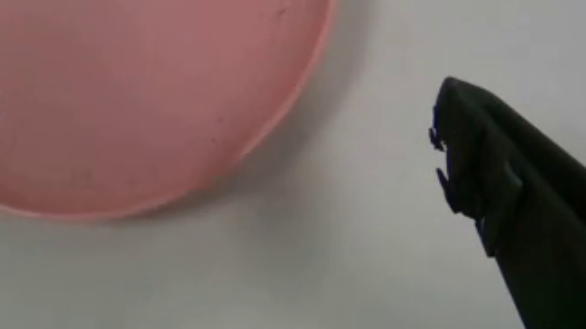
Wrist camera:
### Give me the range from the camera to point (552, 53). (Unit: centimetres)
Depth: 20.0 centimeters.

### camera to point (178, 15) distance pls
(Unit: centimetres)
It's 20.1 centimeters away.

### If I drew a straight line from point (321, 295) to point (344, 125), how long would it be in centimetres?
approx 5.3 centimeters

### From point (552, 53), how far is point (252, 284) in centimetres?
11.8 centimeters or so.

